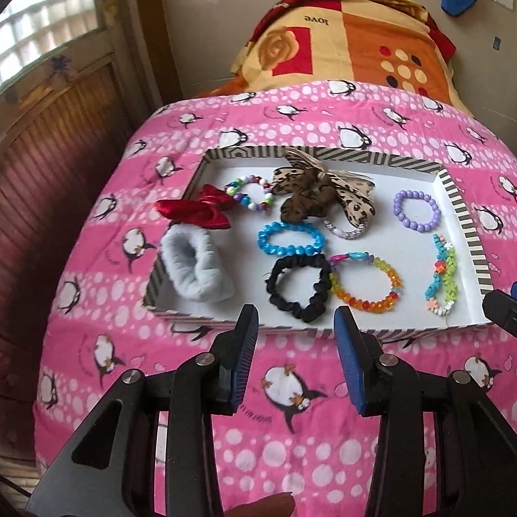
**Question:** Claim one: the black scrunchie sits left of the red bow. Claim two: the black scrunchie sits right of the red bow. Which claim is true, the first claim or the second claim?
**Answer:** the second claim

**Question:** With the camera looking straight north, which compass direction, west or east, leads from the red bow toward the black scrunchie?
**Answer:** east

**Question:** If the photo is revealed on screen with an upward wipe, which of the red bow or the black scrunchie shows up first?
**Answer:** the black scrunchie

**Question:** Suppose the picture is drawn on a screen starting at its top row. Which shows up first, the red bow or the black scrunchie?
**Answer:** the red bow

